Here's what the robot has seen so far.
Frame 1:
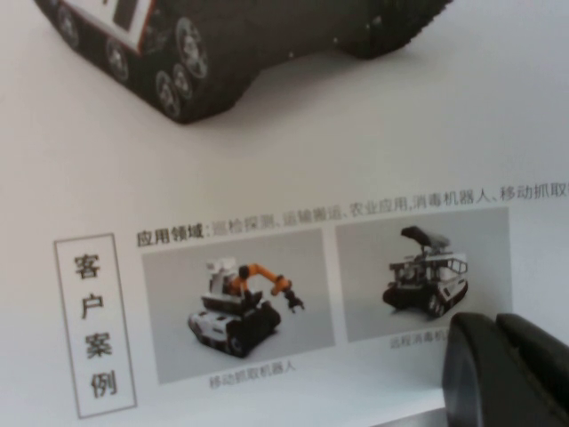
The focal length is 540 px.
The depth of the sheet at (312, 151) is eleven centimetres.
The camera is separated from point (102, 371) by ten centimetres.
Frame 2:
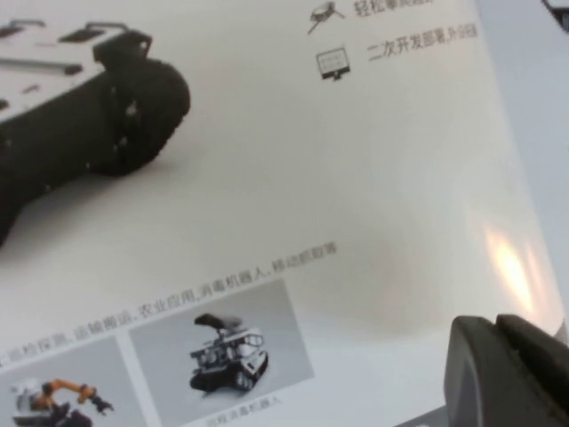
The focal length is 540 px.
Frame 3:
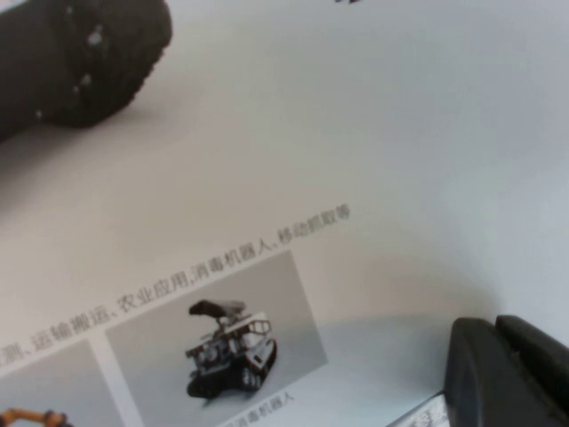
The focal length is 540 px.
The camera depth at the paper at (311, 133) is ten centimetres.
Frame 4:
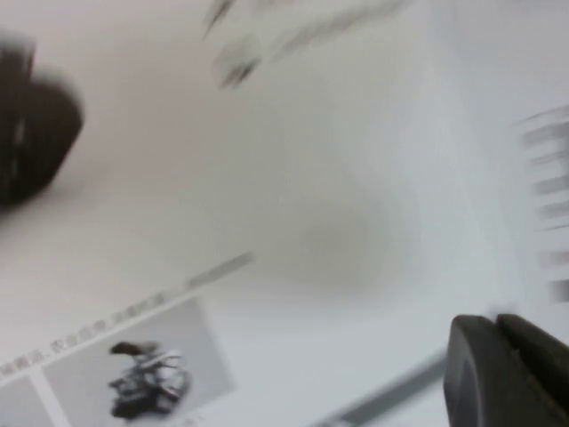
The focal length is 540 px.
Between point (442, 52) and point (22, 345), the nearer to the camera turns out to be point (22, 345).
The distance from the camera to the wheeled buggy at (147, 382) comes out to fifteen centimetres.
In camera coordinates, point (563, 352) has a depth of nine centimetres.
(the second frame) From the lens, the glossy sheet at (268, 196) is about thirteen centimetres away.
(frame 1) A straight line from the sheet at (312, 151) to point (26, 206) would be five centimetres long.
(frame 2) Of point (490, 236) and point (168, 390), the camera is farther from point (490, 236).
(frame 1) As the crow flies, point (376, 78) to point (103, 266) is seven centimetres.
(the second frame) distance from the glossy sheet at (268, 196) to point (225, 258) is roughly two centimetres
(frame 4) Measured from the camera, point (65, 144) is fifteen centimetres away.
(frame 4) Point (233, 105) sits sixteen centimetres from the camera.
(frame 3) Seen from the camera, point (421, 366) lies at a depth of eleven centimetres.
